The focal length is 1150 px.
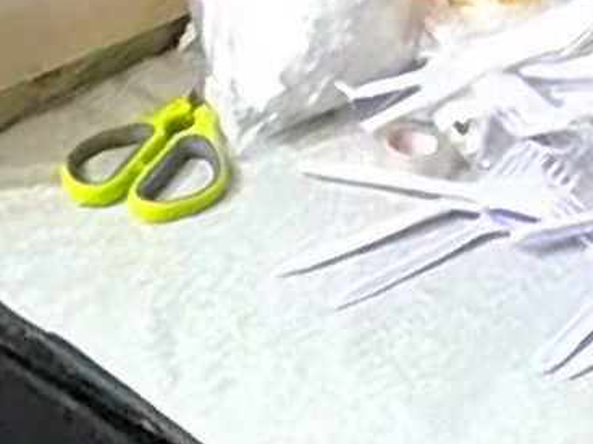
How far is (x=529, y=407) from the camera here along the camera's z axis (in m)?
0.457

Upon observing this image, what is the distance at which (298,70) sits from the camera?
1.955 feet

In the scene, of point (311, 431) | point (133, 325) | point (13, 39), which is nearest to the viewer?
point (311, 431)

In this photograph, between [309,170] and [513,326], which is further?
[309,170]

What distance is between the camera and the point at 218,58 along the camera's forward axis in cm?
59.3

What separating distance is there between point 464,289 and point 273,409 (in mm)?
117

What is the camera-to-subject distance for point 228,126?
590mm

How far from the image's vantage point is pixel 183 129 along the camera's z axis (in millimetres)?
600

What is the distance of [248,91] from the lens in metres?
0.591

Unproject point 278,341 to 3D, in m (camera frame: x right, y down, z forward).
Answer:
(-0.007, 0.049, 0.482)

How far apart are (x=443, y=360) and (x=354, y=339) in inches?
1.49

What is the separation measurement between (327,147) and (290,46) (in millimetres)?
57

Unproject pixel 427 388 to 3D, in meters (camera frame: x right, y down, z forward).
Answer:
(0.052, 0.066, 0.463)

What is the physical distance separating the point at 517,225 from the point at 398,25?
144mm

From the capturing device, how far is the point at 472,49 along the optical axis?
620mm

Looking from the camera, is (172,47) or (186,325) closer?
(186,325)

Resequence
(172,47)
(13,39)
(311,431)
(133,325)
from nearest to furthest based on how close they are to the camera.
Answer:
(311,431)
(133,325)
(13,39)
(172,47)

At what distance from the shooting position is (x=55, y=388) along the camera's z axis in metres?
0.482

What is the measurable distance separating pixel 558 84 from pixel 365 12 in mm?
109

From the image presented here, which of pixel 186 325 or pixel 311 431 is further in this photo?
pixel 186 325

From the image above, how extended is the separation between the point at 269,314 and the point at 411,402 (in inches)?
3.01

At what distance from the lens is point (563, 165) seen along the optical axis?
562mm

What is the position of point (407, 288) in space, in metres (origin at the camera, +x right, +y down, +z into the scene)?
(0.050, 0.030, 0.518)
